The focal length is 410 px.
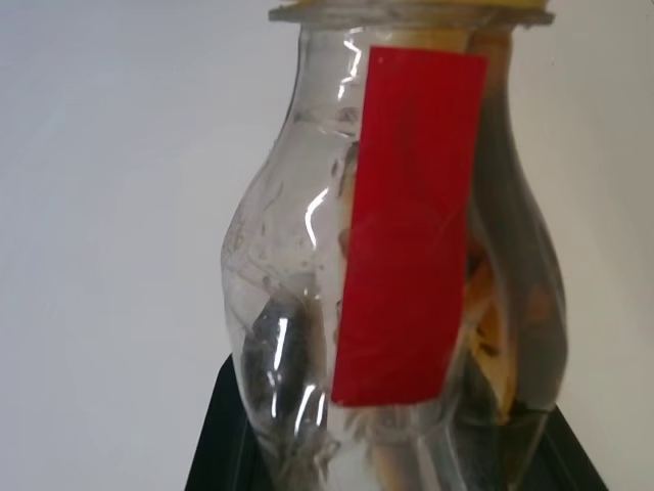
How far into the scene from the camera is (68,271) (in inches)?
12.67

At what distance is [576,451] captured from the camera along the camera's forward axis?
74 mm

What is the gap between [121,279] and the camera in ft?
1.051

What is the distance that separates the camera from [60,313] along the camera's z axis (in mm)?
325

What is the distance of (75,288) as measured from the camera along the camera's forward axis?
1.059 ft
